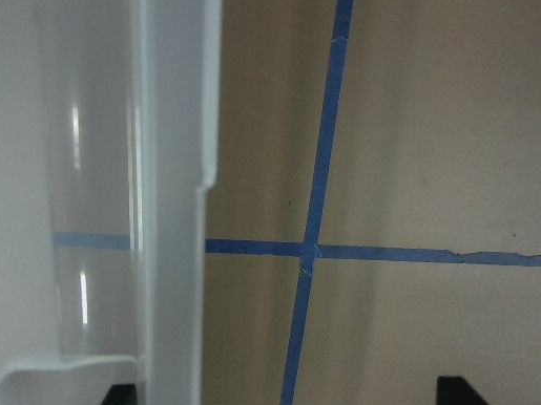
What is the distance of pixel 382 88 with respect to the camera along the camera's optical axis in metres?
0.305

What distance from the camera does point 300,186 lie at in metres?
0.316

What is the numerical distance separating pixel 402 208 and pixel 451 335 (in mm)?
115

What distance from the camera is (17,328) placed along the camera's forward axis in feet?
1.029

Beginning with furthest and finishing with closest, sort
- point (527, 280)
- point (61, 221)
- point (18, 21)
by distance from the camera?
point (527, 280) → point (61, 221) → point (18, 21)

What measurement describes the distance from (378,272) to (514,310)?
0.118 m

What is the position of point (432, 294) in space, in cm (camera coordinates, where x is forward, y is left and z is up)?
(35.8, -11.8, -6.7)

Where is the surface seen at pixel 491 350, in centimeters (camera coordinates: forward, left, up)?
(38.3, -17.2, -11.6)

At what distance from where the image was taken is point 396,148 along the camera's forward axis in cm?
31.9

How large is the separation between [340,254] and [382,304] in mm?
54

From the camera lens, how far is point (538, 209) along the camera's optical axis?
350mm

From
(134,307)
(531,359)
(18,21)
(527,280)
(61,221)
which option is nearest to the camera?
(18,21)

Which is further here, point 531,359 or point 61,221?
point 531,359

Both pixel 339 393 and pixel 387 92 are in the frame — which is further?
pixel 339 393

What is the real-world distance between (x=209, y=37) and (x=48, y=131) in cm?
10.9

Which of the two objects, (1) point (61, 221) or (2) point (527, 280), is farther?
(2) point (527, 280)

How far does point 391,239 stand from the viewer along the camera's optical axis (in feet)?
1.112

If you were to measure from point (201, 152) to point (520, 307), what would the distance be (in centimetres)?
26.9

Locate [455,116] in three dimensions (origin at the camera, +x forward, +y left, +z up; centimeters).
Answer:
(31.9, -11.9, 5.5)

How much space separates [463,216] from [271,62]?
0.561 ft

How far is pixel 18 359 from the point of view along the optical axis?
32.0 centimetres

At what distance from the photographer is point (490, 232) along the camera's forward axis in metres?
0.350

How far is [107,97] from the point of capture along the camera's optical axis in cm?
28.0
